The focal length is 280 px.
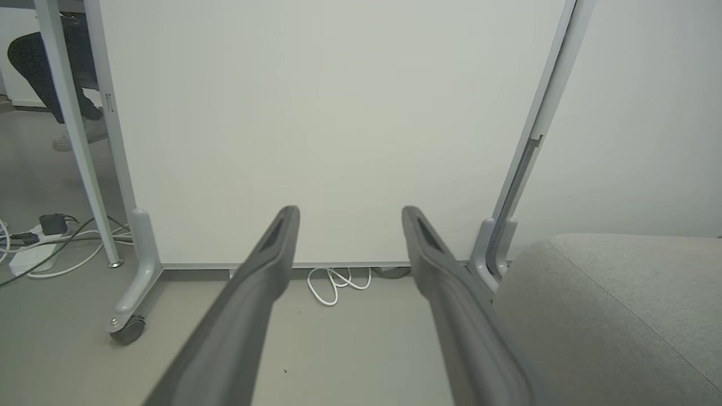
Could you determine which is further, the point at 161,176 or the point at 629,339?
the point at 161,176

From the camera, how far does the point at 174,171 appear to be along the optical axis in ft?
2.097

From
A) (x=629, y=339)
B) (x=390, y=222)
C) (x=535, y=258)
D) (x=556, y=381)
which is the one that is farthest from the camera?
(x=390, y=222)

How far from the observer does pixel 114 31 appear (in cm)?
50.5

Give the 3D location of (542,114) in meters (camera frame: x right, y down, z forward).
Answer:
(0.484, -0.214, 0.726)

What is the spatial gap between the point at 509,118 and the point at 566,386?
59.0 centimetres

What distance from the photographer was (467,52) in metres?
0.626

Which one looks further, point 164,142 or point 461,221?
point 461,221

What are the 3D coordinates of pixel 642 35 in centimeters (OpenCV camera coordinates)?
(72.1, -41.0, 66.0)

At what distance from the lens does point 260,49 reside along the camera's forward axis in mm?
560

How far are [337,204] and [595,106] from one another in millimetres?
756

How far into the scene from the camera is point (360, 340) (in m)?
0.687

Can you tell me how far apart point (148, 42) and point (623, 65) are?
3.693 feet

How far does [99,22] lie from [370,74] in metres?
0.539

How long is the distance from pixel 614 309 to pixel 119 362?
94.4 centimetres

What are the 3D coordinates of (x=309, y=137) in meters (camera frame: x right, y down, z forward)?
(-0.123, -0.136, 0.653)

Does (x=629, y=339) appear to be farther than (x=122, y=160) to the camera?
No

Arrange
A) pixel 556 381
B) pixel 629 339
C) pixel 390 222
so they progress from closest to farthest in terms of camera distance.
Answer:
pixel 629 339 → pixel 556 381 → pixel 390 222

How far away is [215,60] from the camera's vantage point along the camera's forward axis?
556 mm

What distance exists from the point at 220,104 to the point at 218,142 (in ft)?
0.286

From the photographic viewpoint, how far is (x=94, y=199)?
733 mm

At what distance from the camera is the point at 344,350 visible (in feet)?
2.153

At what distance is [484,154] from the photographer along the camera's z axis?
0.747 meters
